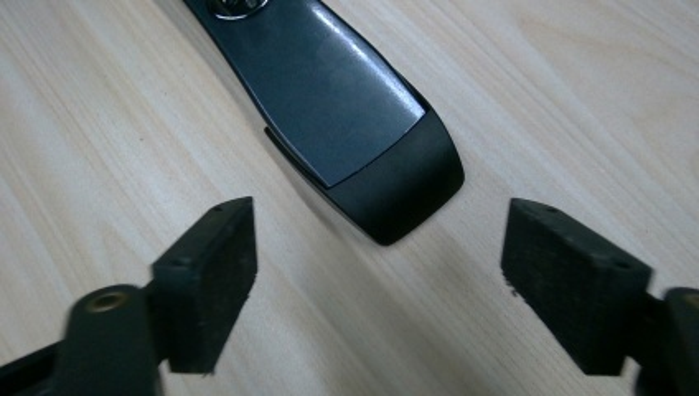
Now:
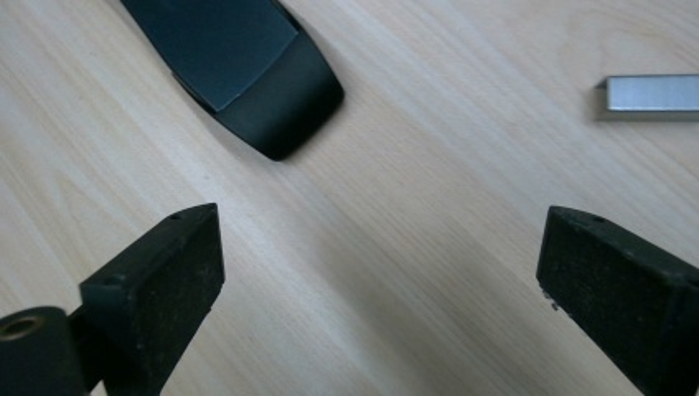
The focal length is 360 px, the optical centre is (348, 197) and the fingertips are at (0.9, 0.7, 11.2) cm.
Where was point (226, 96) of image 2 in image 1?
[340, 171]
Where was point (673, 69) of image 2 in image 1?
out of view
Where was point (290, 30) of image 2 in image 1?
[418, 108]
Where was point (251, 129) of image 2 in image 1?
[360, 207]
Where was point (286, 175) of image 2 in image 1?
[387, 260]
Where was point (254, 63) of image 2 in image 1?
[374, 137]
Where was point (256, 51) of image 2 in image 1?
[376, 125]
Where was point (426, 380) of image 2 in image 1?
out of view
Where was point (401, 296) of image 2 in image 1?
out of view
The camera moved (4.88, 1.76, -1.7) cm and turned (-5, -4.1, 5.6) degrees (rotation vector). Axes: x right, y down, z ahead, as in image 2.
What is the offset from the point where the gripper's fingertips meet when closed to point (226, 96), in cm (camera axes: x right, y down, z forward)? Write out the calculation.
Match in image 1: (340, 171)
Lens distortion: small
Corrected for the turn = (340, 171) rotated by (5, 4.1, -5.6) degrees = (362, 139)
Parallax in x = 362 - 226 = 136 px
Pixels from centre = 362 - 348 = 14 px
Depth = (focal length * move right - pixels from centre * move ahead) / parallax = (360 * 4.88 - 14 * (-1.7)) / 136 = (1756.8 - (-23.8)) / 136 = 1780.6 / 136 = 13.1 cm
Right of the camera = (x - centre x) * depth / focal length = (226 - 348) * 13.1 / 360 = -4.4 cm
Down from the camera = (y - centre y) * depth / focal length = (96 - 197) * 13.1 / 360 = -3.7 cm
Offset = (right, down, depth) - fingertips = (-4.4, -3.7, 13.1) - (0.9, 0.7, 11.2) = (-5.3, -4.4, 1.9) cm
Would the fingertips close on that exact spot? no
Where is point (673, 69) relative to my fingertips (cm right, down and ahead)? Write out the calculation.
Match in image 1: out of view, so can't triangulate
Depth by eye ≈ 12.3 cm
Right of the camera = (x - centre x) * depth / focal length = (673 - 348) * 12.3 / 360 = 11.1 cm
Down from the camera = (y - centre y) * depth / focal length = (69 - 197) * 12.3 / 360 = -4.4 cm
Offset = (right, down, depth) - fingertips = (11.1, -4.4, 12.3) - (0.9, 0.7, 11.2) = (10.2, -5.1, 1.1) cm
Would the fingertips close on that exact spot? no
